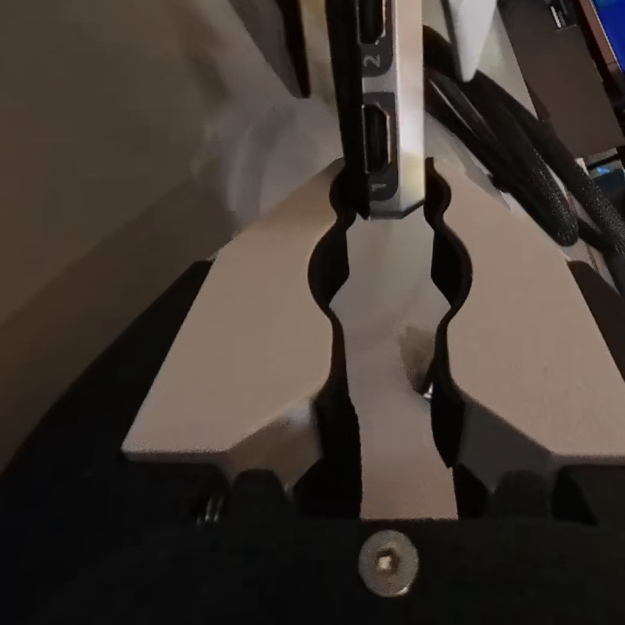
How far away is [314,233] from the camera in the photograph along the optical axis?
0.102 m

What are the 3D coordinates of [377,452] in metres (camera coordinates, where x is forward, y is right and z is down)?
(0.173, 0.023, 0.042)

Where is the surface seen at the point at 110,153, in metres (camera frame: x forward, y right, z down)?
(0.128, -0.047, -0.040)

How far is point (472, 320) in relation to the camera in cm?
8.1

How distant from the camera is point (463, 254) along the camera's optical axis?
0.306 feet

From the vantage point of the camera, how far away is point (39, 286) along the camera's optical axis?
0.112m

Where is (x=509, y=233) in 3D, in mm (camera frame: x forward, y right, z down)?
(96, 40, -16)

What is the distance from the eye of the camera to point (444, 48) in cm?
13.1

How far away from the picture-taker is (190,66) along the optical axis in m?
0.152

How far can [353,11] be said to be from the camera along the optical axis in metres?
0.090

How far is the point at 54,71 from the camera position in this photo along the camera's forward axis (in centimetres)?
12.2

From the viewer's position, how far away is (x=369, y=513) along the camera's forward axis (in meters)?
0.164
